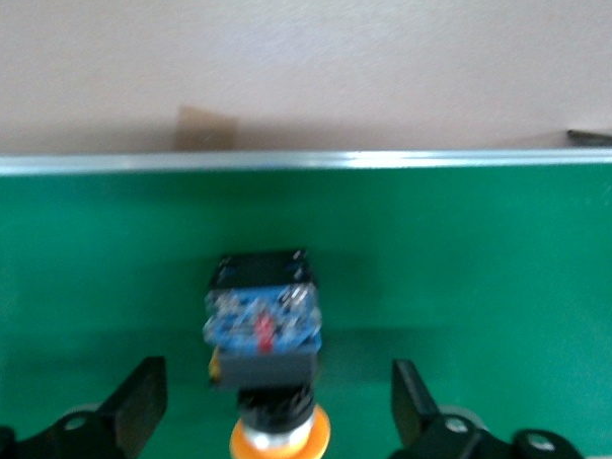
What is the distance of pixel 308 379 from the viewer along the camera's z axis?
0.132 metres

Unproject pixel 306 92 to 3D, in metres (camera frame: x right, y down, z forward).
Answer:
(0.000, -0.067, 0.191)

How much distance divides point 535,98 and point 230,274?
0.582 ft

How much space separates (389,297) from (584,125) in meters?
0.149

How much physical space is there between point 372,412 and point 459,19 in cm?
18.7

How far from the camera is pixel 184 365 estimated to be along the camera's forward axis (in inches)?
6.34

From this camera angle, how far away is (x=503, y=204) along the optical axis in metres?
0.146

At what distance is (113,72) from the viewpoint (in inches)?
7.21

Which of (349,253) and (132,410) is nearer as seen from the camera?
(132,410)

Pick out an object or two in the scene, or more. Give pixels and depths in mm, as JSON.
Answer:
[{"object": "button", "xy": [263, 327], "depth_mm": 130}]

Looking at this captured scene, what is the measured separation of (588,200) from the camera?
0.147 m

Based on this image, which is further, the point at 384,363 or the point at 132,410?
the point at 384,363

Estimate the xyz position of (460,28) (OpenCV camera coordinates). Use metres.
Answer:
(0.074, -0.096, 0.185)

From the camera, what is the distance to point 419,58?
0.189 m

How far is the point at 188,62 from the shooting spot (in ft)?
0.602

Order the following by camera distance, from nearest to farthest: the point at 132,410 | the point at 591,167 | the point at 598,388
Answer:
the point at 132,410, the point at 591,167, the point at 598,388

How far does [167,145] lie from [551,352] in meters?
0.204

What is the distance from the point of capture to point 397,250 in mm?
150
